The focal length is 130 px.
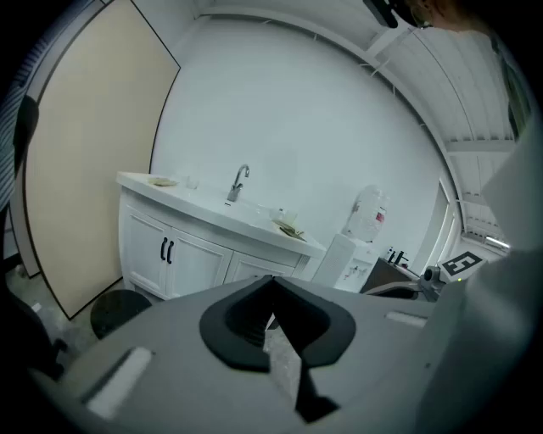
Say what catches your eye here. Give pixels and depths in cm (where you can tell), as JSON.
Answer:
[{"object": "handles", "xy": [169, 258], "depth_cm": 47.9}, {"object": "faucet", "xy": [238, 183]}, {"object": "water dispenser", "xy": [356, 254]}]

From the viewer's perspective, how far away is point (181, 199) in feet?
1.328

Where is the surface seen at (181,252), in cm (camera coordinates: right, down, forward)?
(-40.2, 15.9, 48.8)

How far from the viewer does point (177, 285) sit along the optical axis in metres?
0.520

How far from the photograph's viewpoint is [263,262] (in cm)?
54.1

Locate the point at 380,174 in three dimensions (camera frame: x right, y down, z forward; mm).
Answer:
(1053, -412, 993)

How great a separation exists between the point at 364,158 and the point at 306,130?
0.585 m

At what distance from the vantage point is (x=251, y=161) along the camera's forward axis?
0.861 m

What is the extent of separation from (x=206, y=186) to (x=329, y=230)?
41.38 inches

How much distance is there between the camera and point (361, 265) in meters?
0.841

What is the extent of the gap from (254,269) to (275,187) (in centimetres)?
59.2

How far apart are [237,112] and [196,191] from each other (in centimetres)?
65.0

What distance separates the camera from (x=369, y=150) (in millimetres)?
931

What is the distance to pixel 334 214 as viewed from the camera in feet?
3.358

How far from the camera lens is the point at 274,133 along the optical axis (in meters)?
0.833

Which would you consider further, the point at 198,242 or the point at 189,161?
the point at 189,161

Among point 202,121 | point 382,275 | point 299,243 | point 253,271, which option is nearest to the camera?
point 299,243

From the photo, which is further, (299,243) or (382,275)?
(382,275)
